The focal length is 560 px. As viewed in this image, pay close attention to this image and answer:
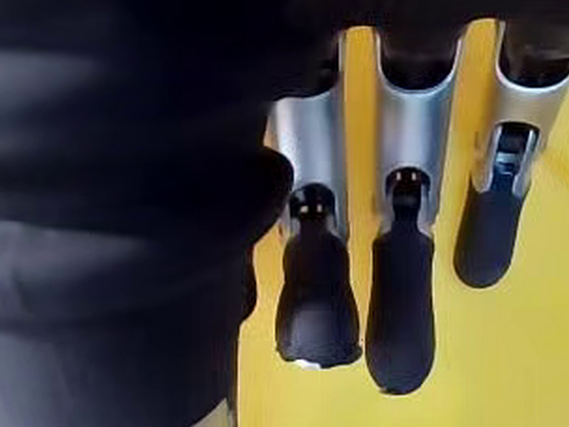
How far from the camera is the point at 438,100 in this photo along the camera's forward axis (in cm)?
11.2

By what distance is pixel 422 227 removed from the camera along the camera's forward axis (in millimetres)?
113

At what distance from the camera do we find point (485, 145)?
120 mm

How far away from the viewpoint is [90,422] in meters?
0.049

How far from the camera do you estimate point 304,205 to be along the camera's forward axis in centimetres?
11.9

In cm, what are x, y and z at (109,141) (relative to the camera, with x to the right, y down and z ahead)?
(-1.3, -0.5, 4.4)

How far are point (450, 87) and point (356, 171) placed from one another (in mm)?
27

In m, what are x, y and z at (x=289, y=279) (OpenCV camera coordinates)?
(0.001, 0.013, 0.107)

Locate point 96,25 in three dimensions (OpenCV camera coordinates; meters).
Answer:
(-0.013, -0.013, 0.042)

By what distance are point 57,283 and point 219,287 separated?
0.014 m

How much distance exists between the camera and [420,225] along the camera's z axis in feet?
0.369

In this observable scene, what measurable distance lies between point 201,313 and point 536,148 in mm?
91

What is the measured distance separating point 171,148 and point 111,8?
0.010 m

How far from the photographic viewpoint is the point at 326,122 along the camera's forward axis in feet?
0.380

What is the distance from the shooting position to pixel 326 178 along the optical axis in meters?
0.118

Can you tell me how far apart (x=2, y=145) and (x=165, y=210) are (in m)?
0.012

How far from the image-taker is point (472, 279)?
12.8 cm
